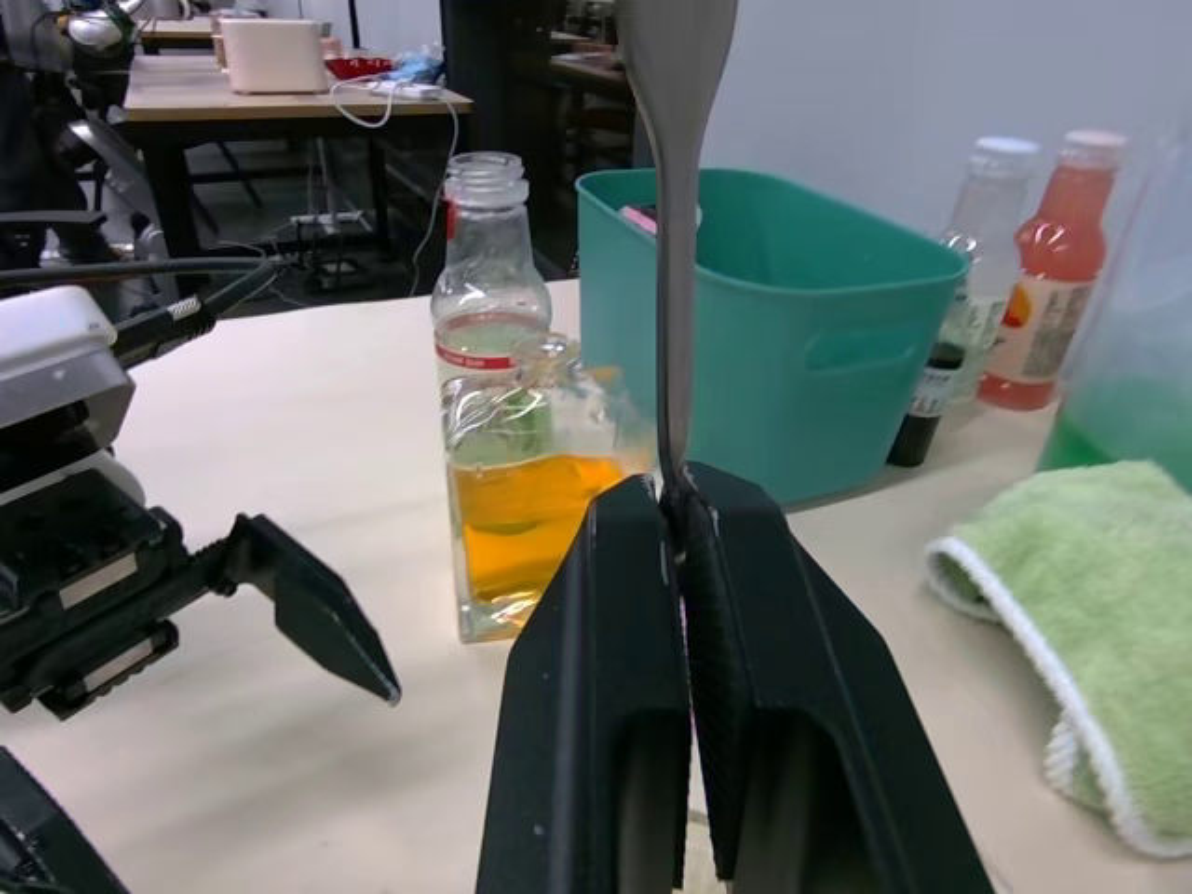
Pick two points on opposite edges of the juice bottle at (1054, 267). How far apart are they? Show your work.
True size ≈ 19.9 cm
Opposite edges: (1022, 409), (1087, 130)
Size in pixels = √((1087 - 1022)² + (409 - 130)²) = 286 px
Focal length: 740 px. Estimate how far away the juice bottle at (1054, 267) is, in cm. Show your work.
Depth = focal length × true size / size in pixels = 740 × 19.9 / 286 = 51.5 cm
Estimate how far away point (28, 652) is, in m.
0.189
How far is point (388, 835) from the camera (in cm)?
26.3
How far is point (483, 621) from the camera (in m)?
0.338
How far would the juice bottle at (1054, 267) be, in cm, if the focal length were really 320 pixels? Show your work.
Depth = focal length × true size / size in pixels = 320 × 19.9 / 286 = 22.3 cm
